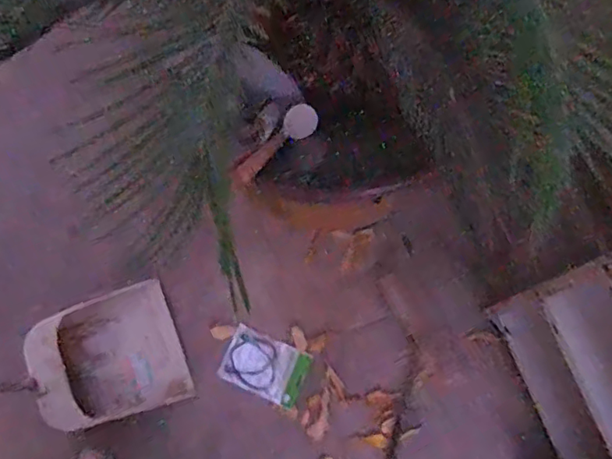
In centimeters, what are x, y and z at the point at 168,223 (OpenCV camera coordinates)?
(-25.8, -1.2, 104.0)

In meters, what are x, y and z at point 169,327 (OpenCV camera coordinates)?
(-0.262, 0.189, 1.064)

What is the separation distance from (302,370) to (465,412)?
12.16 inches

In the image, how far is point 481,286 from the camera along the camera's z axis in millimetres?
1045

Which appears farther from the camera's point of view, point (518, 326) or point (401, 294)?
point (401, 294)

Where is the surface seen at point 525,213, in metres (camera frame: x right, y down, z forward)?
(0.406, -0.030, 1.026)

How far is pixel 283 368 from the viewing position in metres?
1.07

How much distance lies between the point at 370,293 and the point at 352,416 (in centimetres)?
24.1

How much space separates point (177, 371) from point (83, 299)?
8.67 inches

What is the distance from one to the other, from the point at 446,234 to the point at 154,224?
0.56 metres

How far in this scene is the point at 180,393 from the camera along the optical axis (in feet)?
3.44

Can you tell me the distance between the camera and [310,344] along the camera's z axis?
1.08 meters

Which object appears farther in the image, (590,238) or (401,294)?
(401,294)

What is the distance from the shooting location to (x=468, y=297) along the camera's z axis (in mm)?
1053

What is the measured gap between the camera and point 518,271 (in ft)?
3.35

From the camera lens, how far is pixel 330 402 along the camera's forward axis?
104.7cm

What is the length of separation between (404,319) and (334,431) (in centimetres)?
25.1

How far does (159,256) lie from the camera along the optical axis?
41.36 inches

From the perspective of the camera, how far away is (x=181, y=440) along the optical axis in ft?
3.39

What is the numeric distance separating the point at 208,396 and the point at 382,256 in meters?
0.43
